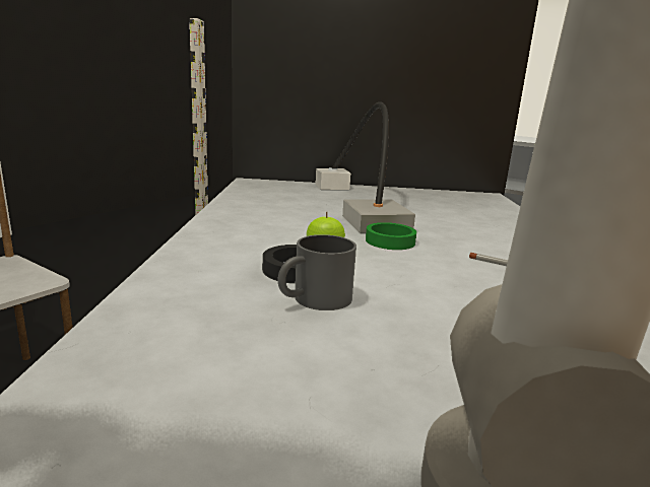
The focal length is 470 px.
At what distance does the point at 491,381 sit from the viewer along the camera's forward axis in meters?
0.27

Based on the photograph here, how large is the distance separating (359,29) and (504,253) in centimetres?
74.4

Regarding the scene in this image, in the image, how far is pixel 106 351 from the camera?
48.5cm

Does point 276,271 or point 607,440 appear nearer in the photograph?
point 607,440

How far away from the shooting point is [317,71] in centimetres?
129.2

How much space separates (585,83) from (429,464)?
0.25 metres

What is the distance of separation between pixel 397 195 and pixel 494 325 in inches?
39.66

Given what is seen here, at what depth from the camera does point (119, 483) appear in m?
0.33

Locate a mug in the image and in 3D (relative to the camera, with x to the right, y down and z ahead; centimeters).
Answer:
(321, 272), at (-0.4, 3.6, 58.4)

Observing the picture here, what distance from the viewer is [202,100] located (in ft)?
6.37

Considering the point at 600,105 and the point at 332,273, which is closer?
the point at 600,105

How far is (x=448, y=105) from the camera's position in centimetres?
131.1

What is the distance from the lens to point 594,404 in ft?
0.79

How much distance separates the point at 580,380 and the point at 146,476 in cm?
29.0

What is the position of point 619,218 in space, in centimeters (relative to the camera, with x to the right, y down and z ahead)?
(14.2, -1.2, 22.9)

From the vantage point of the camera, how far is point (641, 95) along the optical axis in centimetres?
21.2

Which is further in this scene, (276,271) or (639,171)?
(276,271)

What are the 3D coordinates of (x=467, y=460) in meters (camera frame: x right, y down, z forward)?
(0.097, 0.147, 0.321)
